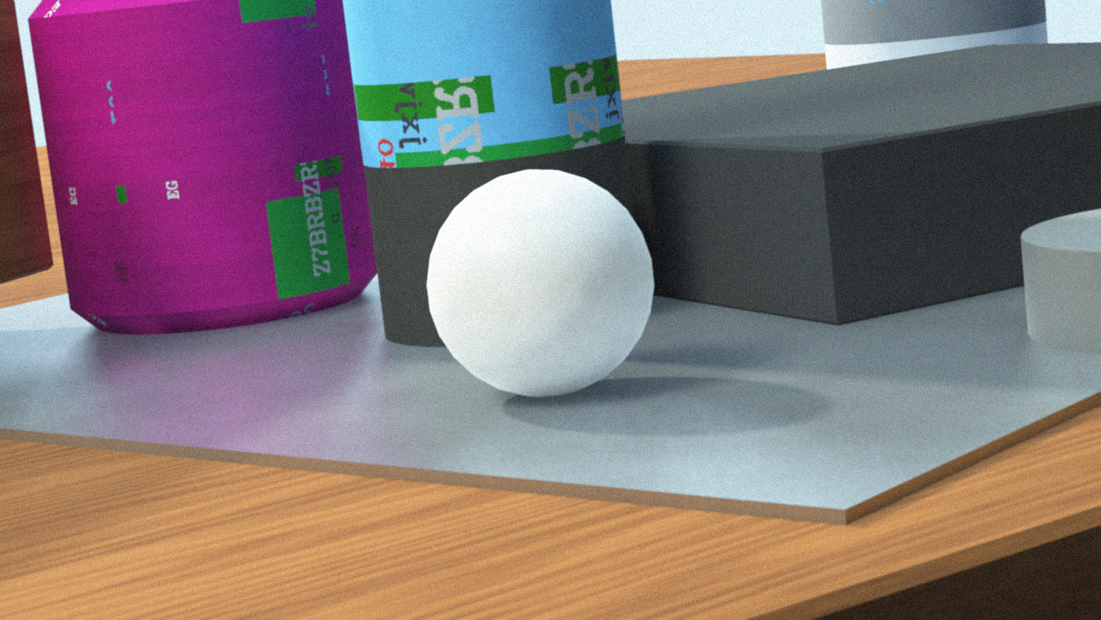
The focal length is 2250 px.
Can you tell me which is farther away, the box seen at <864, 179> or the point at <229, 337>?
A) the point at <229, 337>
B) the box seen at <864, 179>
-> A) the point at <229, 337>
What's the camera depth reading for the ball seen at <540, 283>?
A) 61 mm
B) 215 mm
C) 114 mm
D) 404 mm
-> D) 404 mm
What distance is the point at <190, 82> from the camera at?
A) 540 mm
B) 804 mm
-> A) 540 mm
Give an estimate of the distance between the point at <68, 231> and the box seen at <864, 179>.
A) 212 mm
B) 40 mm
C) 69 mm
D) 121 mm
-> A) 212 mm
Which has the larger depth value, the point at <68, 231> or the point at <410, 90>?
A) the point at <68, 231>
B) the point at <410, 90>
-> A) the point at <68, 231>
